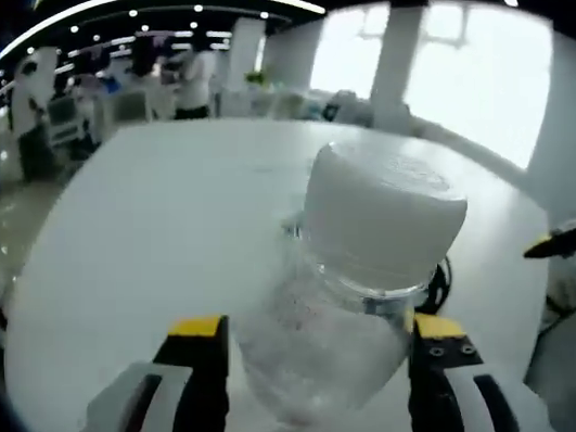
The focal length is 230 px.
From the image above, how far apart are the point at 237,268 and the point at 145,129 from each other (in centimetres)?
77.5

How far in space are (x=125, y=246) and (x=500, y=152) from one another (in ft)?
8.854

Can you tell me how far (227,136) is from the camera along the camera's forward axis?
26.73 inches

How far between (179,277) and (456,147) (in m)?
2.702

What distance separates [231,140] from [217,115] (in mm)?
2383

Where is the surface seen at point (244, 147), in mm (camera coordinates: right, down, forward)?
(-120, -185, 597)

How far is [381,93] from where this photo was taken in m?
2.638

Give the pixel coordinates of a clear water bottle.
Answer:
(334, 315)

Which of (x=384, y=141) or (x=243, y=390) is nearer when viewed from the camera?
(x=243, y=390)

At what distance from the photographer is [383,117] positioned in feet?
4.751

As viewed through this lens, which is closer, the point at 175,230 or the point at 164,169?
the point at 175,230

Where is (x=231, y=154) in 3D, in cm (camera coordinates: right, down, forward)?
(-13.8, -14.7, 53.2)

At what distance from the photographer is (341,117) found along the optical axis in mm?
2229

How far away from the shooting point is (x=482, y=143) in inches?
65.56

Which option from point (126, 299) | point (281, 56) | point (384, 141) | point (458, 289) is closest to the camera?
point (126, 299)

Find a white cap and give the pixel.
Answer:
(383, 224)

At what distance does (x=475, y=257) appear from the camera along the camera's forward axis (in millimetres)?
303

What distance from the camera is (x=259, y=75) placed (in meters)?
3.047

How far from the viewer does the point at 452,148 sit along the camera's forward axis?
196.9 cm
